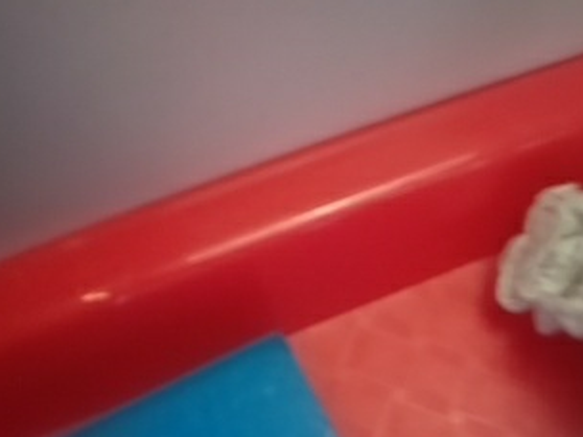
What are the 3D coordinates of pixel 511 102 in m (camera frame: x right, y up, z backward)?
(0.029, 0.016, -0.084)

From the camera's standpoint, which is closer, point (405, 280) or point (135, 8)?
point (135, 8)

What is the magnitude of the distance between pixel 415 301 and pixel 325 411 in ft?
0.065

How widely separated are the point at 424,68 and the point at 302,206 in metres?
0.023

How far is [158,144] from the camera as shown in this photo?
0.075m

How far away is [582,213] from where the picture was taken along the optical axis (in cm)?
7.6

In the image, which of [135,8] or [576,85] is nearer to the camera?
[135,8]

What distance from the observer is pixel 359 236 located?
8.1 cm

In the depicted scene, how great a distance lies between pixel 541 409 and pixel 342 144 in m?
0.044

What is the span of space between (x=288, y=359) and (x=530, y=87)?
4.9 cm

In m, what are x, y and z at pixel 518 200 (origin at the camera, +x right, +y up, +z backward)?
(0.031, 0.003, -0.086)

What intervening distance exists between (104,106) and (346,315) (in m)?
0.041

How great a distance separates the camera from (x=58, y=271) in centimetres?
7.6

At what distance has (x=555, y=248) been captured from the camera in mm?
76

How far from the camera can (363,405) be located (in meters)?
0.082

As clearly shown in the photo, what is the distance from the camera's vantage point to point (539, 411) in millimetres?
80

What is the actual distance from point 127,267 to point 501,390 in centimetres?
5.1

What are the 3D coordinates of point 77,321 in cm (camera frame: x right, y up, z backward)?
(-2.5, -1.2, -7.5)

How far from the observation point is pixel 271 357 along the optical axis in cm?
8.1

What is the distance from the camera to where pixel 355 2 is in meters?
0.071
